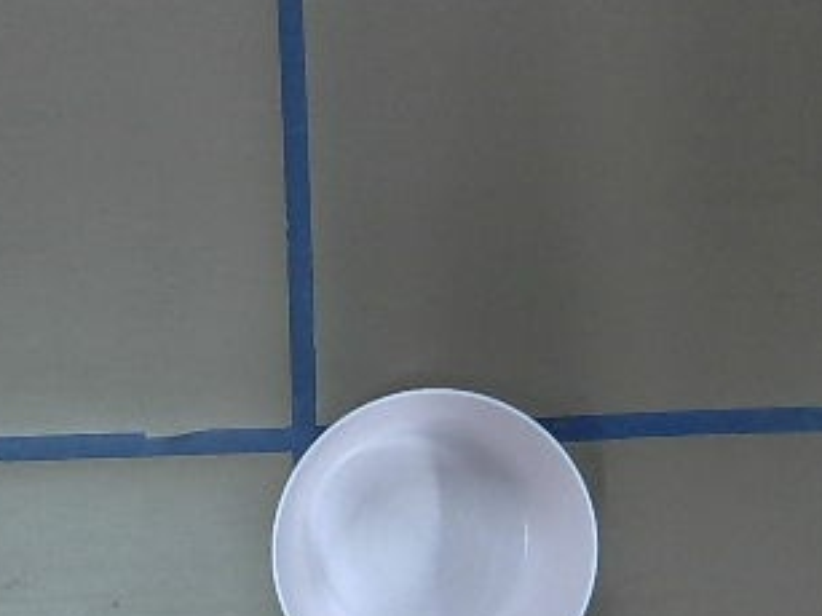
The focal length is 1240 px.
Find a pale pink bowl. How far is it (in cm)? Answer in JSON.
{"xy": [435, 547], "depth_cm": 49.5}
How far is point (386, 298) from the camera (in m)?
0.491
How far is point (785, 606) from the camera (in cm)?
49.8
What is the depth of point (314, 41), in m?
0.485
